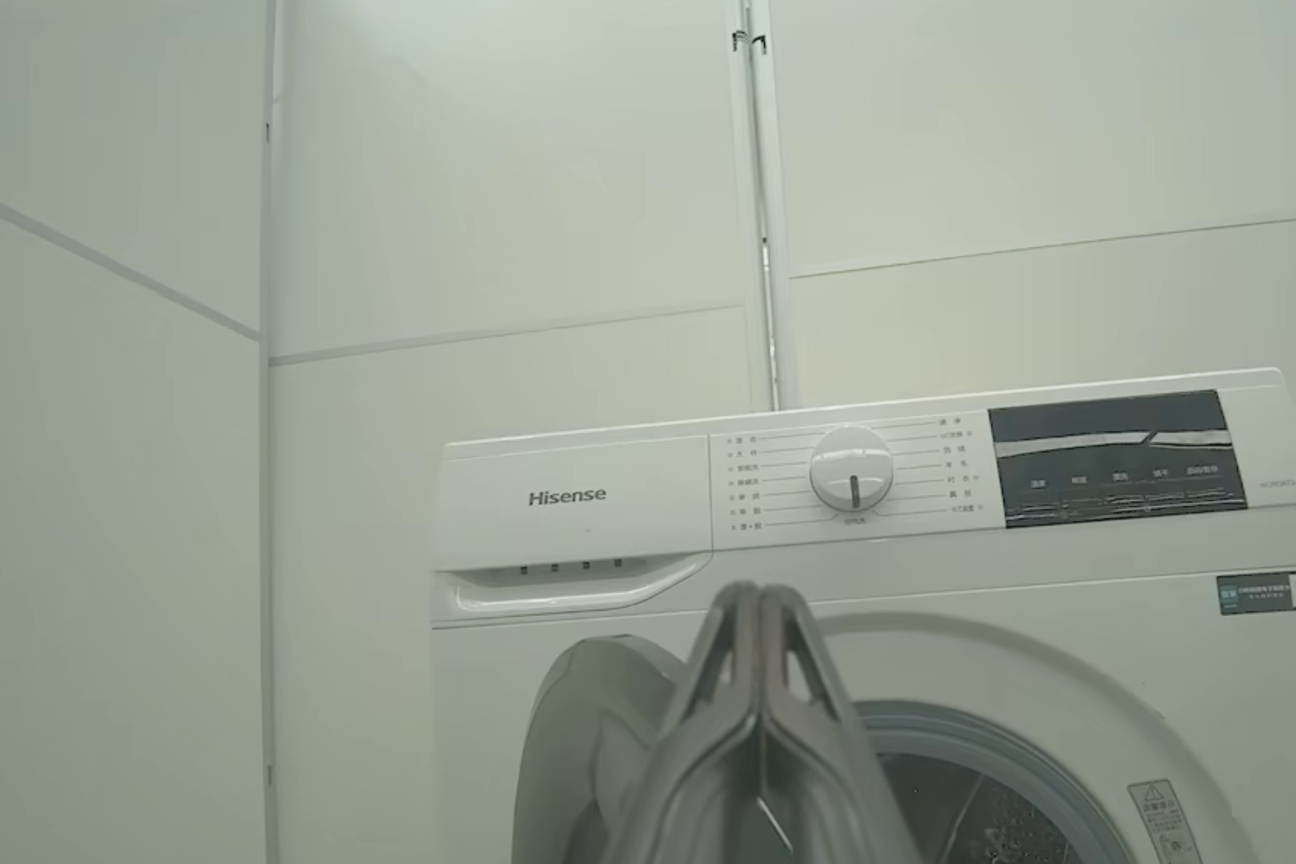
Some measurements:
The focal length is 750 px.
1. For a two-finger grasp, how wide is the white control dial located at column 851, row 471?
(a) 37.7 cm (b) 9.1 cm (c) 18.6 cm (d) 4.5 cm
d
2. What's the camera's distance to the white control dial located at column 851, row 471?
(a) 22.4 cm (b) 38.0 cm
b
